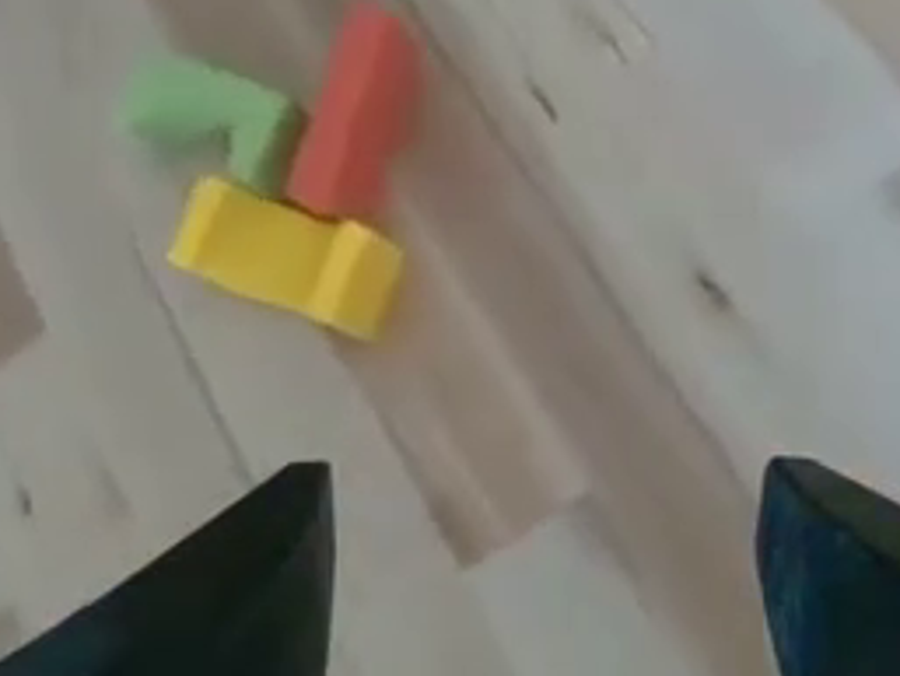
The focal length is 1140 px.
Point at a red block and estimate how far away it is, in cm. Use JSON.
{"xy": [362, 117], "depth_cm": 33.7}
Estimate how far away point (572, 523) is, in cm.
31.7
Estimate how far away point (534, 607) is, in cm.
31.6
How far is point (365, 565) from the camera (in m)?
0.34
